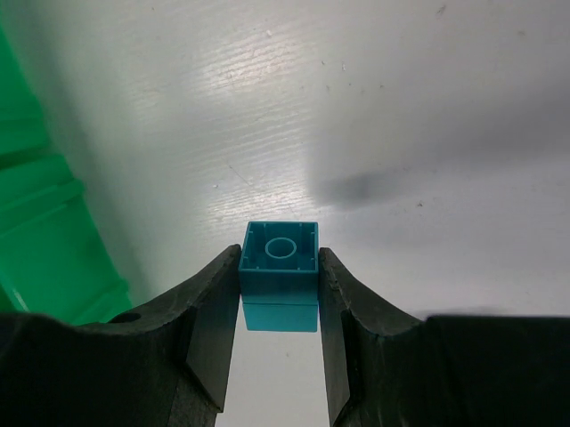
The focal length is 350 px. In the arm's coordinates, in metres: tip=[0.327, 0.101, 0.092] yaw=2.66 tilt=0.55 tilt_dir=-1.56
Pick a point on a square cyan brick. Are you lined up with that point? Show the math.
Square cyan brick: at (280, 253)
Going straight down, the gripper lands at: (279, 255)
Error right in the picture ≈ -0.001 m
Error up in the picture ≈ 0.000 m
Picture right, in the arm's axes = (cos(yaw), sin(yaw)) = (cos(2.66), sin(2.66)) = (-0.886, 0.463)
Picture up, in the arm's axes = (-sin(yaw), cos(yaw)) = (-0.463, -0.886)
Move = error right × picture right + error up × picture up = -0.001 × (-0.886, 0.463) + 0.000 × (-0.463, -0.886) = (0.001, 0.000) m
Target = tip + move = (0.327, 0.101) + (0.001, 0.000) = (0.328, 0.101) m
Length of the move = √(0.001² + 0.000²) = 0.001 m
Lined up (within 0.02 m)? 0.001 < 0.02, so yes
